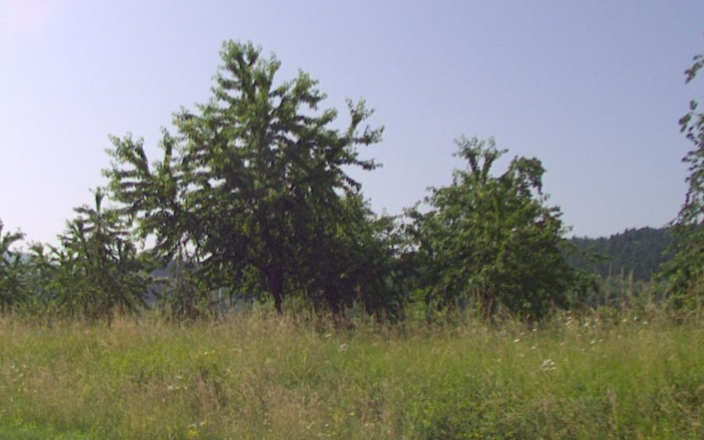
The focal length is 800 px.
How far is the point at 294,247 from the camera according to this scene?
23363mm

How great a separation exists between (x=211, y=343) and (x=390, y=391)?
13.2 ft

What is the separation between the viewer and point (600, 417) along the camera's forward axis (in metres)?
8.44

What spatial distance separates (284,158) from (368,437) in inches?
581

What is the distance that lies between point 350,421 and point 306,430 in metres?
0.50

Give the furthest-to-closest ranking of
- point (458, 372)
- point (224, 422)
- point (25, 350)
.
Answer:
1. point (25, 350)
2. point (458, 372)
3. point (224, 422)

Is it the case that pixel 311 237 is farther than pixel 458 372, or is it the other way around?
pixel 311 237

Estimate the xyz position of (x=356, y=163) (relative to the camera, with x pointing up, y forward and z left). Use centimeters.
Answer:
(138, 2098, -5)

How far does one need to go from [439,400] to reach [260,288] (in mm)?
14088

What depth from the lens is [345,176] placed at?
20652mm

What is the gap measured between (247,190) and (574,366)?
38.6ft

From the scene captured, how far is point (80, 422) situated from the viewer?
955 cm

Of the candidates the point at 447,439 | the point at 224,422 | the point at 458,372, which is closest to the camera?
the point at 447,439

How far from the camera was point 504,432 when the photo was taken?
312 inches

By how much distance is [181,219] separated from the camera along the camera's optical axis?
19597 mm

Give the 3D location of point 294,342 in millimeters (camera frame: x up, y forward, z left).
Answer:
(-1770, 11860, 863)

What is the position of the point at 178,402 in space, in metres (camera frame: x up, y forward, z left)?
(-2.33, 10.16, 2.27)

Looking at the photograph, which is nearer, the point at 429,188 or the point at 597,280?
the point at 597,280

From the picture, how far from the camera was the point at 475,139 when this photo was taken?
19963 millimetres

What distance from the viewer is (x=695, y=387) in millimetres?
8497

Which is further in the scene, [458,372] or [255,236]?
[255,236]

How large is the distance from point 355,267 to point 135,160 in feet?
19.8

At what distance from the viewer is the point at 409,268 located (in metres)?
19.3
